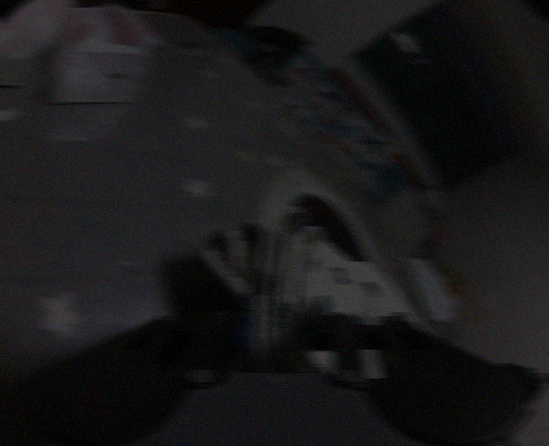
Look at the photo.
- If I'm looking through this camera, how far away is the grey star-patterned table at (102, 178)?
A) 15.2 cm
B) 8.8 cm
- A
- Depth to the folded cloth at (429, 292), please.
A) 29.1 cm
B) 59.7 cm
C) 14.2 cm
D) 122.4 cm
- B
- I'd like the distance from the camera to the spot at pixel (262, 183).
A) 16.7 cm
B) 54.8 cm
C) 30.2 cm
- C
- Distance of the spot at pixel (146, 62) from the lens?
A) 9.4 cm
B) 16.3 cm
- B
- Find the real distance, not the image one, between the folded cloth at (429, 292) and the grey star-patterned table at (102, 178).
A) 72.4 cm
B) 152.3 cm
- A
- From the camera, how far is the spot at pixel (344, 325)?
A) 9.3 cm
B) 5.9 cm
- A
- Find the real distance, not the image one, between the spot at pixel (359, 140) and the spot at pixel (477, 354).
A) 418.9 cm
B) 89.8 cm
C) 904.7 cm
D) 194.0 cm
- D
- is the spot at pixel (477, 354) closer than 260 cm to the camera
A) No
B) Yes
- B
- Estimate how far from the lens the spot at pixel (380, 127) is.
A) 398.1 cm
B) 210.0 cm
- B
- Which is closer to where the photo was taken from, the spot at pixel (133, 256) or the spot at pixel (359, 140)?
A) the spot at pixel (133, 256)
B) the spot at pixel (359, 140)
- A
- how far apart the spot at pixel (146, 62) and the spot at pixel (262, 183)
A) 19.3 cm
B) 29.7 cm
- A
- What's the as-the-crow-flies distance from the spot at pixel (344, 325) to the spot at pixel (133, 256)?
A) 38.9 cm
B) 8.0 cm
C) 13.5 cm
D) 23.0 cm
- C
